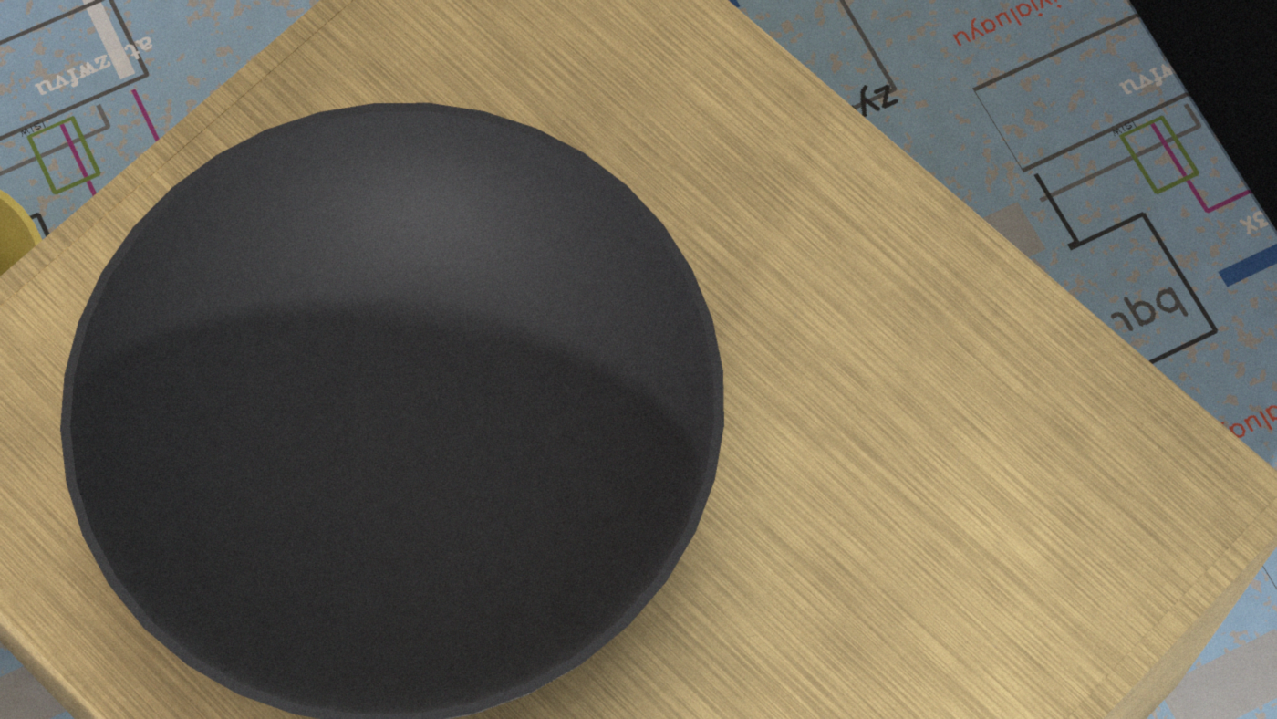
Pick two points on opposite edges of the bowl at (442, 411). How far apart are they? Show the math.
Real span ≈ 19.7 cm
Opposite edges: (61, 411), (723, 411)
Span in pixels = 723 - 61 = 662 px
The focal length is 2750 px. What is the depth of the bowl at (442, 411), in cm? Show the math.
Distance = focal length × real span / span in pixels = 2750 × 19.7 / 662 = 81.8 cm
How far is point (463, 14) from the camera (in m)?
0.936
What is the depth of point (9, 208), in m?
1.059
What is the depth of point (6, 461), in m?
0.878
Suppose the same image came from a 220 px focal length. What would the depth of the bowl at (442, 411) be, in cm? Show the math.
Distance = focal length × real span / span in pixels = 220 × 19.7 / 662 = 6.5 cm
